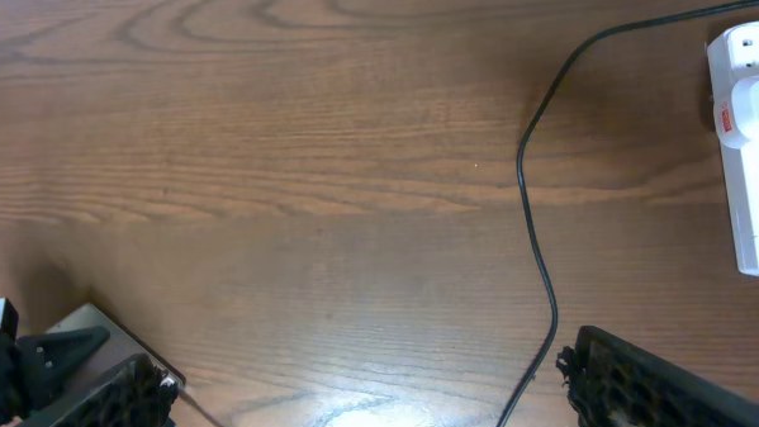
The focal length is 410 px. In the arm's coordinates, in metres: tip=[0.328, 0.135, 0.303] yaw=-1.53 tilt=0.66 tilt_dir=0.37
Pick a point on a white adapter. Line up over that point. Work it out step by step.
White adapter: pixel (735, 46)
Where the gripper would land: (432, 322)
Error right in the picture ≈ 0.253 m
Error up in the picture ≈ 0.224 m
Picture right, in the arm's axes = (cos(yaw), sin(yaw)) = (cos(-1.53), sin(-1.53)) = (0.041, -0.999)
Picture up, in the arm's axes = (-sin(yaw), cos(yaw)) = (0.999, 0.041)
Move = error right · picture right + error up · picture up = 0.253 · (0.041, -0.999) + 0.224 · (0.999, 0.041) = (0.234, -0.244) m
New position = tip + move = (0.328, 0.135) + (0.234, -0.244) = (0.562, -0.109) m
Length of the move = √(0.234² + (-0.244)²) = 0.338 m
Lined up to begin with (within 0.02 m)? 0.338 ≥ 0.02, so no
